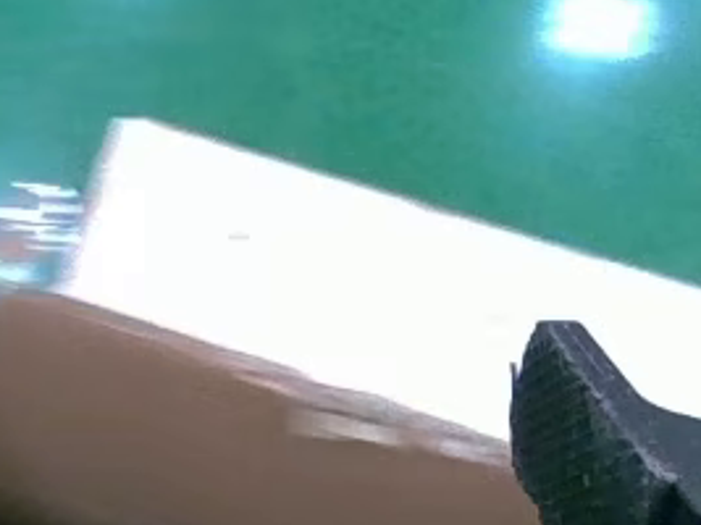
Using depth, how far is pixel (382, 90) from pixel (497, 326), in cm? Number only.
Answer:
12.9
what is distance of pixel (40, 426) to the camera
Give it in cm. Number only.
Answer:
36.9
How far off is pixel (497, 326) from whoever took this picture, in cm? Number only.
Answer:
52.4
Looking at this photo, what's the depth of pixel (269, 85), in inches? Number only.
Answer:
21.9
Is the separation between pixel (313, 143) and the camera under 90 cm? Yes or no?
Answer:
Yes
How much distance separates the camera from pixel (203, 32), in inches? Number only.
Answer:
22.0
